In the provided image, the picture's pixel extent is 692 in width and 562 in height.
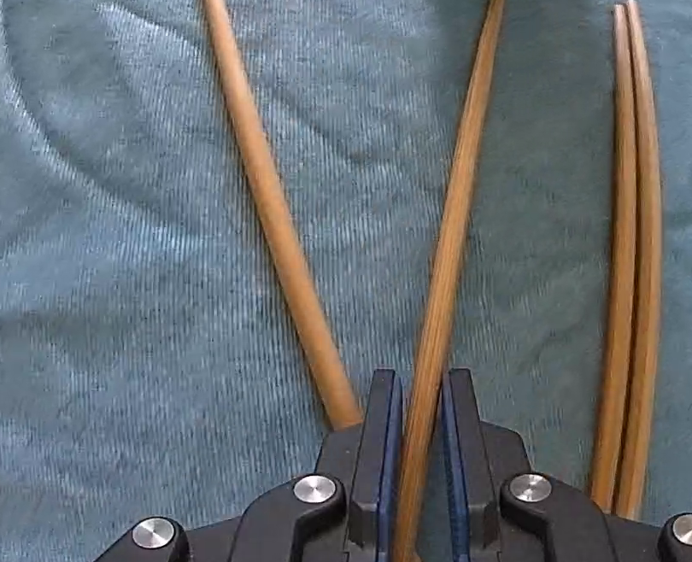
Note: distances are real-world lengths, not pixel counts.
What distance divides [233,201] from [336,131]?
0.035 meters

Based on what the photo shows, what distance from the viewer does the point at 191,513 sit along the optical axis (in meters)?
0.114

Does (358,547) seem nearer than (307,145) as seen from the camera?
Yes

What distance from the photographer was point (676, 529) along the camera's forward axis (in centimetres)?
6.2

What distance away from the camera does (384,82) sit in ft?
0.490

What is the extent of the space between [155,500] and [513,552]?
0.085 meters

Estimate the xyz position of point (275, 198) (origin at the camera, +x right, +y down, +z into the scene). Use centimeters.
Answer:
(-1.8, -2.1, 13.1)

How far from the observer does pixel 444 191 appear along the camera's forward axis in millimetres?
144

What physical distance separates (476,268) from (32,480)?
0.432 feet

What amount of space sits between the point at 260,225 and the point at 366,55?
2.50 inches

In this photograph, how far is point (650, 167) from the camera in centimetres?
15.2

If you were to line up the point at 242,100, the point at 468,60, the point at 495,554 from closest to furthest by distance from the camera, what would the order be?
the point at 495,554 → the point at 242,100 → the point at 468,60

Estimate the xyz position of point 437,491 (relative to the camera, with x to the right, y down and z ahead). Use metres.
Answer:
(0.022, 0.054, 0.125)

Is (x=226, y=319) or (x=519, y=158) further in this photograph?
(x=519, y=158)

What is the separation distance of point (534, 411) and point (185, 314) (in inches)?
3.74

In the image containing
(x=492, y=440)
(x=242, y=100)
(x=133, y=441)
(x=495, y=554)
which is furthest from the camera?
(x=242, y=100)

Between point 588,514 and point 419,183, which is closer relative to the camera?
point 588,514

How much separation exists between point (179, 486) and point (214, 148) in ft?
0.284

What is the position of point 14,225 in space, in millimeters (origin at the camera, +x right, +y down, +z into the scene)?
(-90, -13, 121)

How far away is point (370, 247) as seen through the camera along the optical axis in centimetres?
13.7

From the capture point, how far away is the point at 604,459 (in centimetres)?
12.9

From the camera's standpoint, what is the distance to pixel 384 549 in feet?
0.242

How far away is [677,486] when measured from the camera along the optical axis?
0.446 feet
